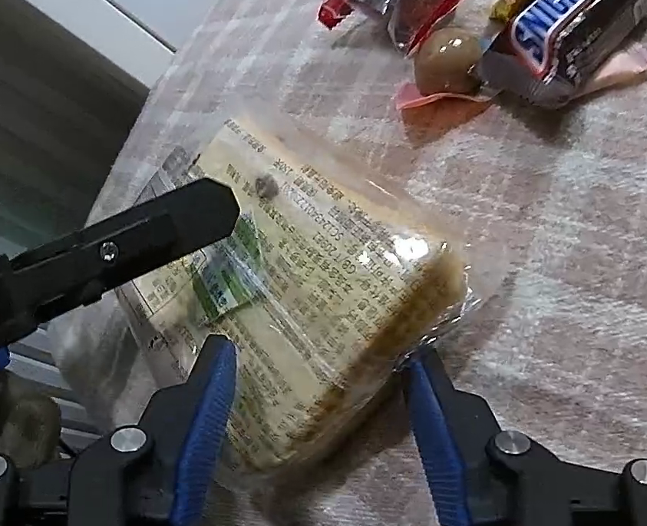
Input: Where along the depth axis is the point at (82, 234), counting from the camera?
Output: about 11.4 cm
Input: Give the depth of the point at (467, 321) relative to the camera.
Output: about 12.8 cm
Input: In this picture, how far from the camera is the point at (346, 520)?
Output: about 12.5 cm
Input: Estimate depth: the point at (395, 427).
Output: about 12.8 cm
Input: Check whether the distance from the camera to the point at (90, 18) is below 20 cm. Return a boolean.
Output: false
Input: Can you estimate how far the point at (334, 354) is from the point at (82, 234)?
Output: about 7.3 cm
